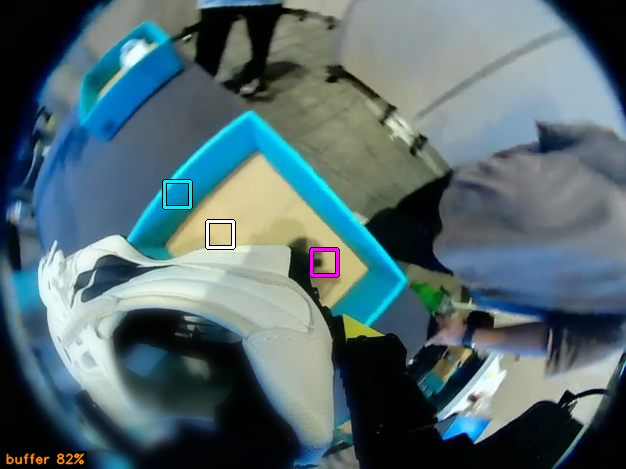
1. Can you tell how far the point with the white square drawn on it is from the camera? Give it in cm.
Approximately 37.3 cm.
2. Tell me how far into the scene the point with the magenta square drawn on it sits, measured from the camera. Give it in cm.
Approximately 42.5 cm.
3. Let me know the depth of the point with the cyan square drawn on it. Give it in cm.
Approximately 26.5 cm.
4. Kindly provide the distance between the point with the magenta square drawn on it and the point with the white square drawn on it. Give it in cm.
Approximately 22.1 cm.
